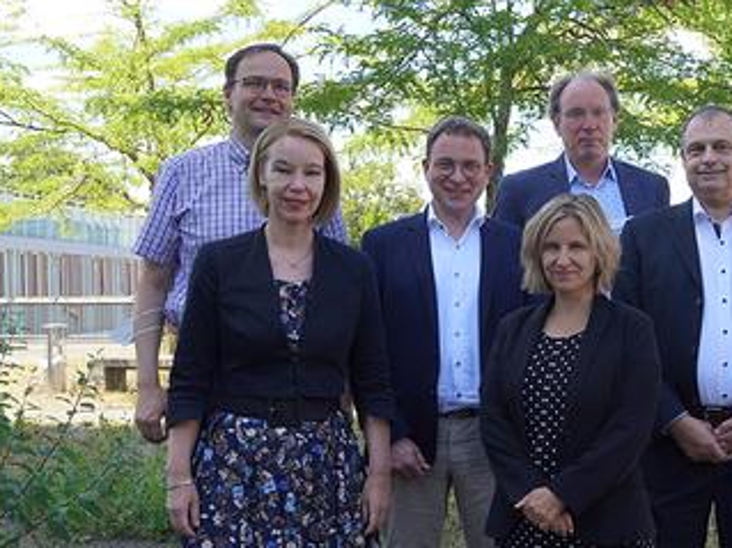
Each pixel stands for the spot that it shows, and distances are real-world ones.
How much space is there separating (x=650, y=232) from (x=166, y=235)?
1679 mm

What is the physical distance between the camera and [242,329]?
4006mm

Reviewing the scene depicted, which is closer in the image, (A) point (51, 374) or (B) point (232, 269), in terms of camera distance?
(B) point (232, 269)

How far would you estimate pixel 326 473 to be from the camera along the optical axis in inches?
157

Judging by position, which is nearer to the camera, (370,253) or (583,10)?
(370,253)

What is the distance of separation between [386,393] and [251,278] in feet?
1.84

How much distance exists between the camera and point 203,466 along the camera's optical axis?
3.99 metres

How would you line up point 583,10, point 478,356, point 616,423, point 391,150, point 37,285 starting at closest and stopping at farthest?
point 616,423 → point 478,356 → point 583,10 → point 391,150 → point 37,285

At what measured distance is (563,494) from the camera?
3825mm

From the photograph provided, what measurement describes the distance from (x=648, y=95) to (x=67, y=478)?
18.4 feet

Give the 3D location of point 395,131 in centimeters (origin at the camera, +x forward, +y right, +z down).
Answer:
(1287, 29, -131)

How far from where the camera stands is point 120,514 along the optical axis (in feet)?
26.0

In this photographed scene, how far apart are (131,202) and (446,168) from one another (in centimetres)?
1601

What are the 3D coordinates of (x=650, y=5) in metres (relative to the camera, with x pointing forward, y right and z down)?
(8.89, 1.84, -1.75)

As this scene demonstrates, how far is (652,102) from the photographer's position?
10375mm

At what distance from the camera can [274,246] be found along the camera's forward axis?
4.16 metres

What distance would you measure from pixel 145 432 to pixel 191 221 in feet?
2.48

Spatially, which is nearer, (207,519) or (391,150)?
(207,519)

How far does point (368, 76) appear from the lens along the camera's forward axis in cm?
1170

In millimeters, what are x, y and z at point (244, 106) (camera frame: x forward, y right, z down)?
(4792, -400, -561)

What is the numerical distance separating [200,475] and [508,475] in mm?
877

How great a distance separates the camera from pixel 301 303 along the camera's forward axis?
4.09 m

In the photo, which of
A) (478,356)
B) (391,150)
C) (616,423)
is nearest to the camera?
(616,423)
